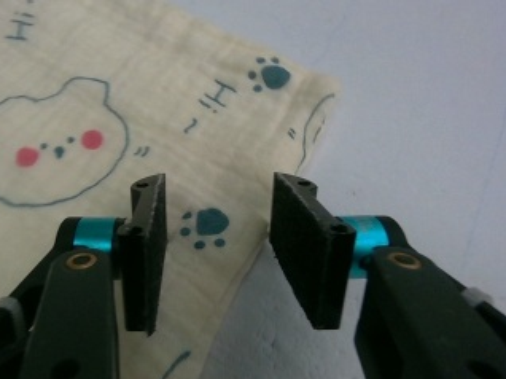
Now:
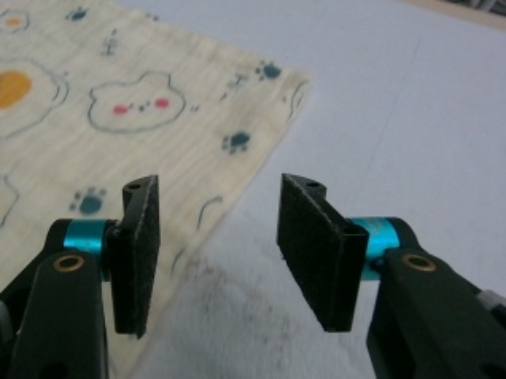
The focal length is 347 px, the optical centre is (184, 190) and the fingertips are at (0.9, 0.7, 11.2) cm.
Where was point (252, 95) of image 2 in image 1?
[239, 124]
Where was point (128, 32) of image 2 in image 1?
out of view
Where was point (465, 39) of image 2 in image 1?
out of view
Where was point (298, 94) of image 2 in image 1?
[315, 121]
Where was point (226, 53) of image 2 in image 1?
[204, 38]
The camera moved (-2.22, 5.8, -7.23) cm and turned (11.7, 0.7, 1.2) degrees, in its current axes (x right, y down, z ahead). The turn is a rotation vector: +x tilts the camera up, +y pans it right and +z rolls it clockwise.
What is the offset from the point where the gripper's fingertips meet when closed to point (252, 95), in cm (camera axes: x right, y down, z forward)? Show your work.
Match in image 1: (239, 124)
Lens distortion: small
Corrected for the turn = (239, 124) rotated by (-11.7, -0.7, -1.2) degrees = (233, 195)
Shift in y = 195 − 95 = 100 px
Pixels from centre = 195 − 190 = 5 px
Depth = (focal length × move down − pixels from centre × move ahead) ÷ shift = (347 × 5.8 − 5 × (-7.23)) ÷ 100 = (2012.6 − (-36.15)) ÷ 100 = 2048.75 ÷ 100 = 20.5 cm
Right of the camera = (x − centre x) × depth ÷ focal length = (252 − 184) × 20.5 ÷ 347 = 4.0 cm
Down from the camera = (y − centre y) × depth ÷ focal length = (95 − 190) × 20.5 ÷ 347 = -5.6 cm
Offset = (right, down, depth) − fingertips = (4.0, -5.6, 20.5) − (0.9, 0.7, 11.2) = (3.1, -6.3, 9.3) cm
If I closed now, would that point be between the fingertips? no
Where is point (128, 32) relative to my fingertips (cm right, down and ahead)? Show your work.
Match in image 1: out of view, so can't triangulate
Depth by eye ≈ 24.3 cm
Right of the camera = (x − centre x) × depth ÷ focal length = (128 − 184) × 24.3 ÷ 347 = -3.9 cm
Down from the camera = (y − centre y) × depth ÷ focal length = (32 − 190) × 24.3 ÷ 347 = -11.1 cm
Offset = (right, down, depth) − fingertips = (-3.9, -11.1, 24.3) − (0.9, 0.7, 11.2) = (-4.8, -11.8, 13.1) cm
If I closed now, would that point be between the fingertips? no
